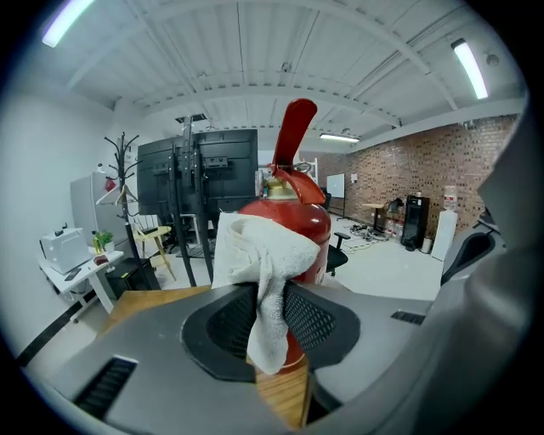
Could you check which is nearer to the camera, the cloth at <259, 256> or point <354, 222>?
[1] point <354, 222> [2] the cloth at <259, 256>
2
For my depth test, please say which of point <212, 179> and point <289, 318> is the farther object.
[1] point <289, 318> [2] point <212, 179>
2
i need the depth for point <198, 250>
[1] 1.11 meters [2] 0.12 meters [3] 0.53 meters [4] 0.25 meters
1
Find the real distance, not the image one, between the cloth at <259, 256> and point <366, 169>.
[1] 2.92 meters [2] 4.53 meters
2
